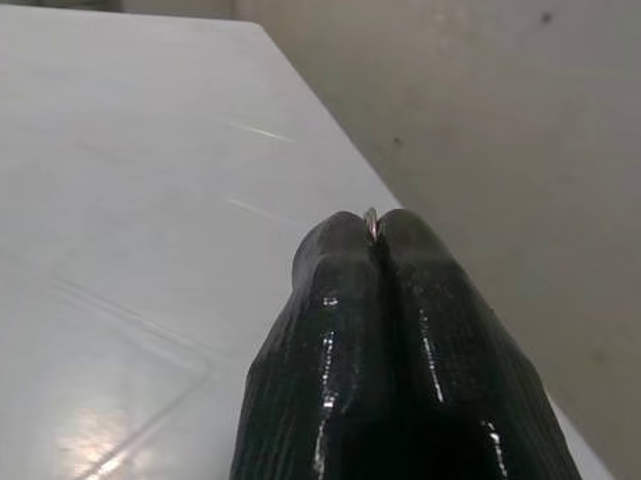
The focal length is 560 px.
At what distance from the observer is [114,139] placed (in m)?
0.426

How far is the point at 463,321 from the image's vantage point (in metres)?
0.066

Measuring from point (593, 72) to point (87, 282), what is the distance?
38.6cm

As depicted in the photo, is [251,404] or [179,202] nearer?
[251,404]

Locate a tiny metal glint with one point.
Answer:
(370, 217)

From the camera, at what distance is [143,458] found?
207 millimetres

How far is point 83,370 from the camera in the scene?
0.237 meters

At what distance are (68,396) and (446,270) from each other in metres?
0.200

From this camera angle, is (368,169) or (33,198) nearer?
(33,198)

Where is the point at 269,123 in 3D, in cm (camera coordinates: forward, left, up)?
(48.4, 4.5, 10.2)

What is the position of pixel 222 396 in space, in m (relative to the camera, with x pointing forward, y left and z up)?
(0.235, 0.041, -0.064)

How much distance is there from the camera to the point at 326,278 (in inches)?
2.83

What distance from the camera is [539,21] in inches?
18.41

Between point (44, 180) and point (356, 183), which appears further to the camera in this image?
point (356, 183)

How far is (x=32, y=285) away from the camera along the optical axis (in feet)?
0.907

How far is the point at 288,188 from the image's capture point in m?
0.389

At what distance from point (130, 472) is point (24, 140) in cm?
29.9

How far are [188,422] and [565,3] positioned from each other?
42.3cm
